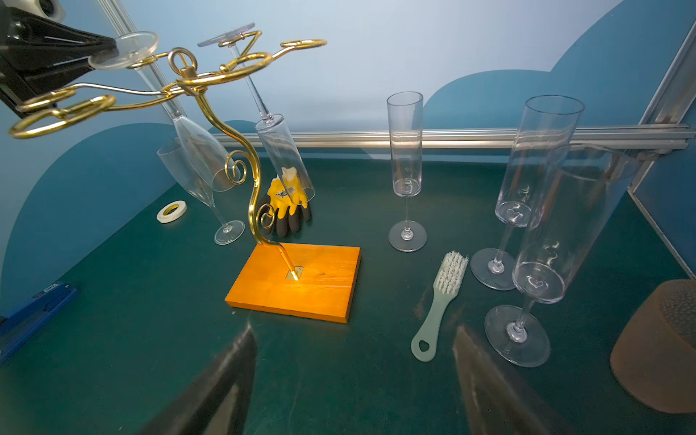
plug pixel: can't see any plug
viewer distance to pixel 584,45: 41.7cm
distance between pixel 569,310 and pixel 82,246: 103.8cm
sensor-to-hanging flute at pixel 284,158 distance: 38.1cm
